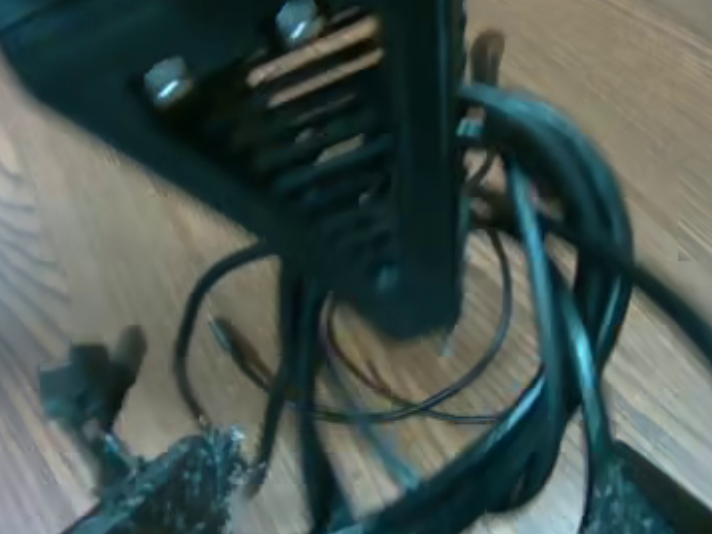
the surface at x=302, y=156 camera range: 4 inches
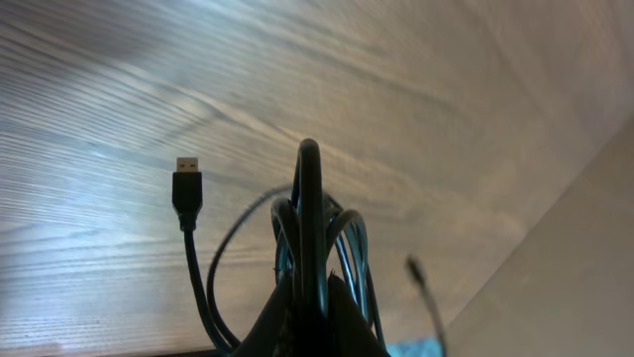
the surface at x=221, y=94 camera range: 12 inches
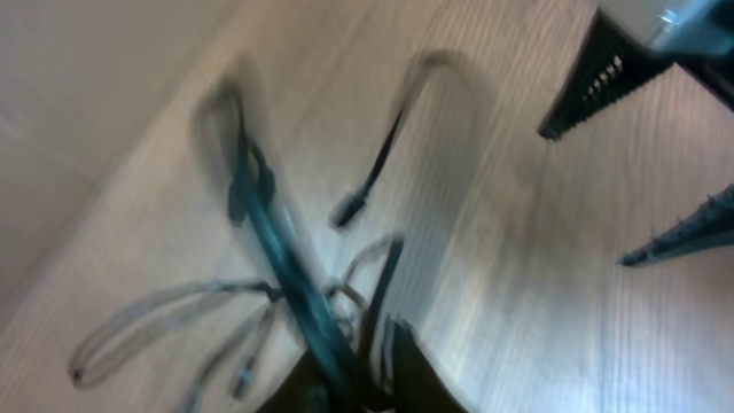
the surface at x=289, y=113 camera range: 18 inches
